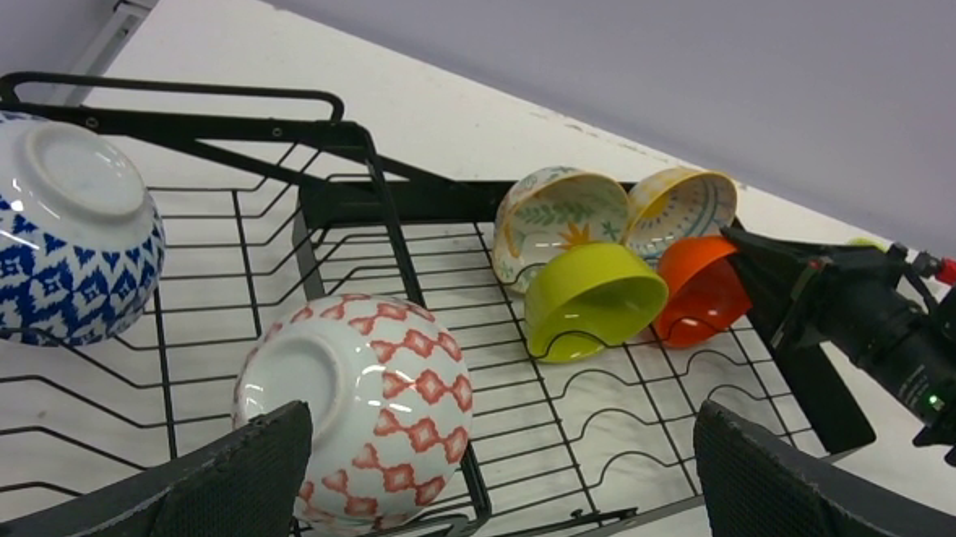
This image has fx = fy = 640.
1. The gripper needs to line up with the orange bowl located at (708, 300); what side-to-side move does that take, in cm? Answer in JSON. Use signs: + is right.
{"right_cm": 16.7}
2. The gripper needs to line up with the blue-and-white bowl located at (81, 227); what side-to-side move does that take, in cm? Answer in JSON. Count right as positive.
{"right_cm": -17.7}
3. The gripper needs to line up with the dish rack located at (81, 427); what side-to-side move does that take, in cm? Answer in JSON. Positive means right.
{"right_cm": -24.6}
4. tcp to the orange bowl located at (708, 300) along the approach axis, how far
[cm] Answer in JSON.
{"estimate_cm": 31.4}
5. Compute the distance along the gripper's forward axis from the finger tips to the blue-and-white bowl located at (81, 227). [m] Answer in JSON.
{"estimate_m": 0.128}
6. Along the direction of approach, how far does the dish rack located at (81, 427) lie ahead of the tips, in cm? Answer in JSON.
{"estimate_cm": 12.1}
